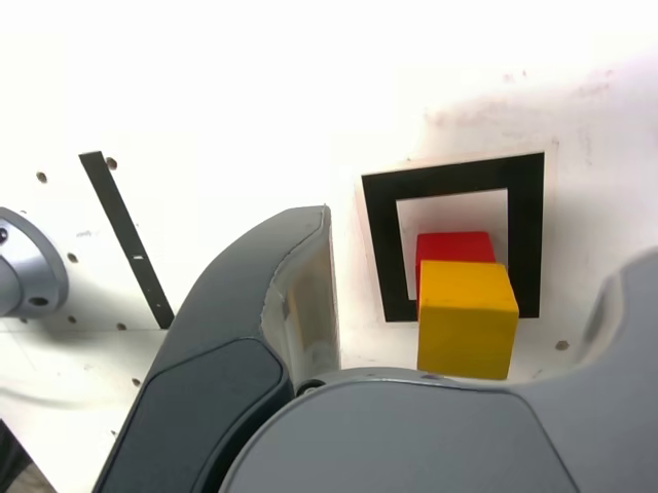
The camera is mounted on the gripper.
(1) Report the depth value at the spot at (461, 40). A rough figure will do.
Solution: 8 in, roughly.
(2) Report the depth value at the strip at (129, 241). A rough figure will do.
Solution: 12 in, roughly.
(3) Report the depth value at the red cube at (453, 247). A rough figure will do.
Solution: 9 in, roughly.
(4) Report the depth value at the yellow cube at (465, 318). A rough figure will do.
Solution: 7 in, roughly.
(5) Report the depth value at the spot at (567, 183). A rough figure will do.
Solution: 8 in, roughly.
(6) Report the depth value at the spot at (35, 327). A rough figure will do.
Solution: 15 in, roughly.
